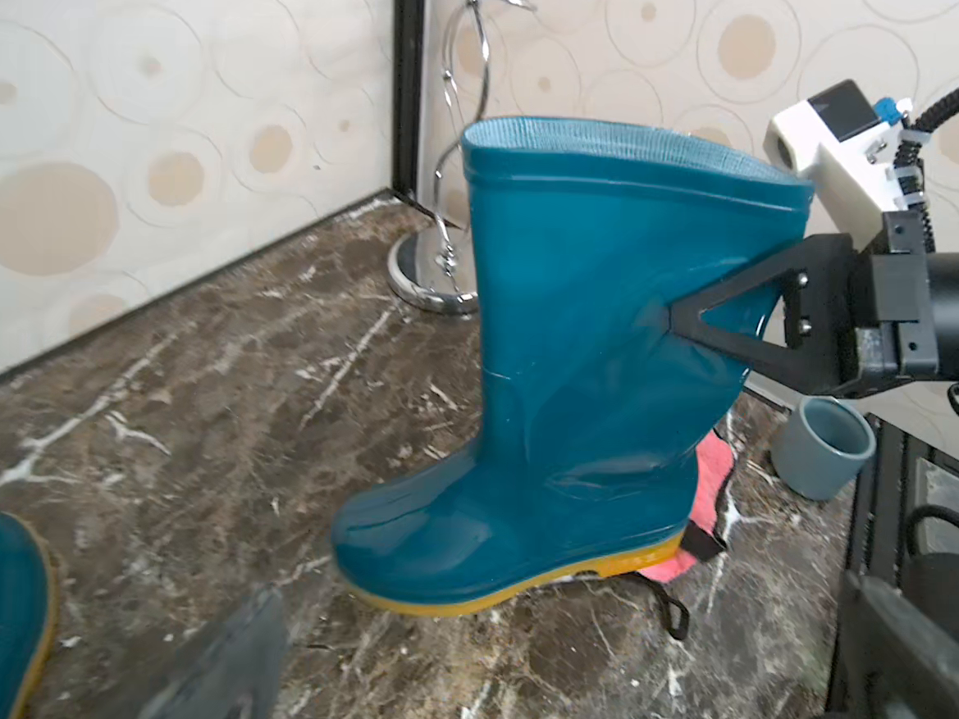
What's the fingertip-to-target distance if the target is the glossy teal rubber boot near x=591, y=362? In inches, please.
6.6
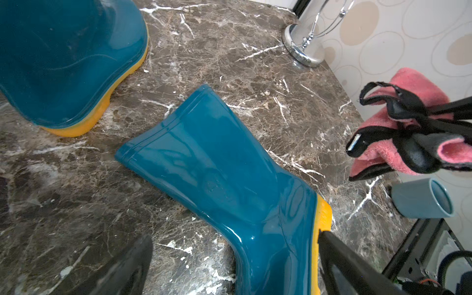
What's the fingertip-to-target distance if the target is the boot near x=229, y=173? In inches, please.
5.9
